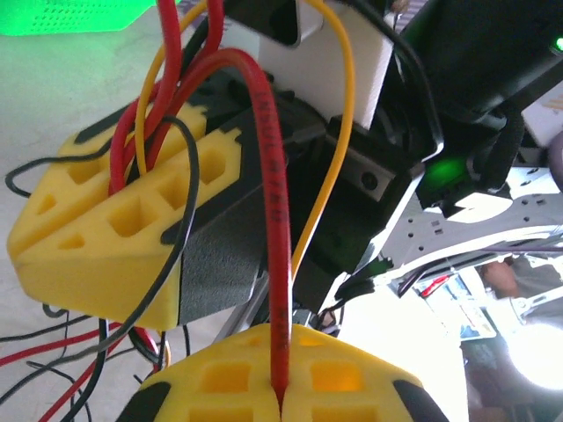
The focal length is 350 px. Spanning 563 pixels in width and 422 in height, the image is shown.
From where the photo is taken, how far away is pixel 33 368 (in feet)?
0.803

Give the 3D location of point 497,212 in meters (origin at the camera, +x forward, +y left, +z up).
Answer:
(0.213, -0.137, 0.000)

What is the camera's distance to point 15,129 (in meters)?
0.306

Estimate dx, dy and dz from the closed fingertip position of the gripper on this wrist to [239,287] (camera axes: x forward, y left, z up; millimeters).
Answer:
(19, 13, 11)

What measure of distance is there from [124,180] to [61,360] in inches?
9.07

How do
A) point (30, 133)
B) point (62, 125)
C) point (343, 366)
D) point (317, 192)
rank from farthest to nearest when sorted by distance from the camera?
point (62, 125) > point (30, 133) > point (317, 192) > point (343, 366)

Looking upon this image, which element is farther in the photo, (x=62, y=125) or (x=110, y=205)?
(x=62, y=125)

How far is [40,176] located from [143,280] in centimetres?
29.1

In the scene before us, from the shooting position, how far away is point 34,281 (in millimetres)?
80

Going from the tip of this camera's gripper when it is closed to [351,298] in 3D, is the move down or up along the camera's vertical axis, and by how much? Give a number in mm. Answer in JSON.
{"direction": "down", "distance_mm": 68}

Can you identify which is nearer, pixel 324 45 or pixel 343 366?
pixel 343 366

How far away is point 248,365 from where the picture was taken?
70mm

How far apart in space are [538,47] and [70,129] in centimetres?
37.7

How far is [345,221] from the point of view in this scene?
4.42 inches

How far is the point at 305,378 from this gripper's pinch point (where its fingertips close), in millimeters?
28

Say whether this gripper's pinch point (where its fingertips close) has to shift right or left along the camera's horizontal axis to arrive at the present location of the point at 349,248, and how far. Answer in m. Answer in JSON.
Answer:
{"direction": "right", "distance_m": 0.023}

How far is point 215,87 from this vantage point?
4.69 inches

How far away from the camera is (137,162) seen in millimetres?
89

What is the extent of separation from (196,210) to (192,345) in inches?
11.90

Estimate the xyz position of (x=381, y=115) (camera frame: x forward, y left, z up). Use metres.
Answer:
(0.147, -0.045, 0.041)

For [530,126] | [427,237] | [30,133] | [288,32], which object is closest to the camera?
[288,32]

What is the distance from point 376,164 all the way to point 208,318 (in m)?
0.316

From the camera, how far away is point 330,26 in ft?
0.304

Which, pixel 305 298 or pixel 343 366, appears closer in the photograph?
pixel 343 366

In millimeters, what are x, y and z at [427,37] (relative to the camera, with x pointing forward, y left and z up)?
(139, -62, 71)

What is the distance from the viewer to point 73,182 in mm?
91
